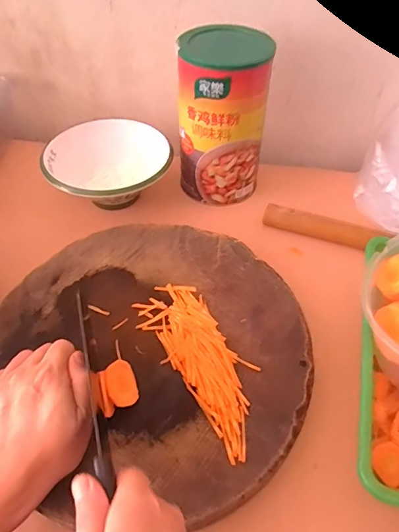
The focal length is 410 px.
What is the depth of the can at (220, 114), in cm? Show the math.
Opposite edges: (226, 24), (226, 205)
Physical size: about 26.3 cm
Size in pixels = 205 - 24 = 181 px
Depth = focal length * physical size / size in pixels = 410 * 26.3 / 181 = 59.6 cm
